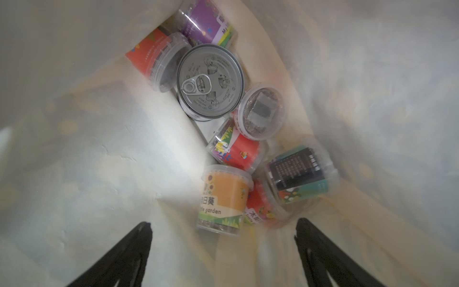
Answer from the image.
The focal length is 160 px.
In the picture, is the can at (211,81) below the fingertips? No.
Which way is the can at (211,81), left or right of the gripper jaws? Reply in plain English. With the gripper as reference, the can at (211,81) sits to the left.
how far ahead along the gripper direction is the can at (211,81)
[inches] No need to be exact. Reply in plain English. Counting only the direction the gripper points, the can at (211,81) is ahead of the jaw tips by 5 inches.
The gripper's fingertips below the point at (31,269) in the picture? No.
